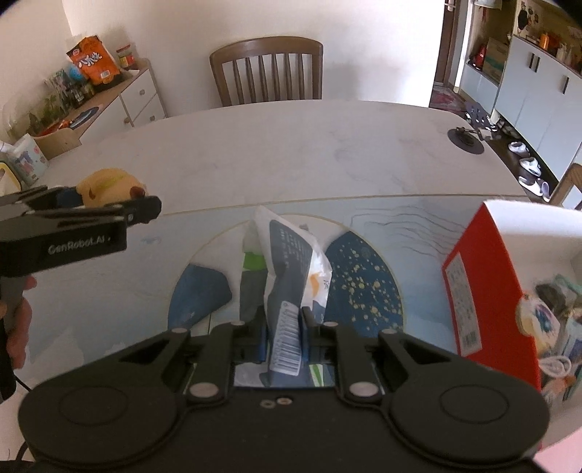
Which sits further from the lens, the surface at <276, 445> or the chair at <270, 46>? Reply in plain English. Comparing the chair at <270, 46> with the surface at <276, 445>, the object at greater depth is the chair at <270, 46>.
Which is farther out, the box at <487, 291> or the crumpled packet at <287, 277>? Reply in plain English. Of the pair the box at <487, 291> and the crumpled packet at <287, 277>, the one farther out is the box.
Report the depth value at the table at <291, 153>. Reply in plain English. In camera coordinates, the table at <291, 153> has a depth of 40.7 centimetres.
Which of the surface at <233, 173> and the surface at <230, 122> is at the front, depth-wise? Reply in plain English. The surface at <233, 173> and the surface at <230, 122> differ in depth, and the closer of them is the surface at <233, 173>.
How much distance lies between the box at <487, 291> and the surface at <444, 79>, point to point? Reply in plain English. A string stretched from the box at <487, 291> to the surface at <444, 79> would measure 323.1 centimetres.
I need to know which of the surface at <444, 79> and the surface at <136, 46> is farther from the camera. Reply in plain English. Measured from the camera, the farther of the surface at <444, 79> and the surface at <136, 46> is the surface at <444, 79>.
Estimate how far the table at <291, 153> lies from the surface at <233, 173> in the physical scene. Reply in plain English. The real-world distance between the surface at <233, 173> and the table at <291, 153> is approximately 9.5 centimetres.
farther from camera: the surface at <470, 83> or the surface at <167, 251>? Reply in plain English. Measured from the camera, the farther of the surface at <470, 83> and the surface at <167, 251> is the surface at <470, 83>.
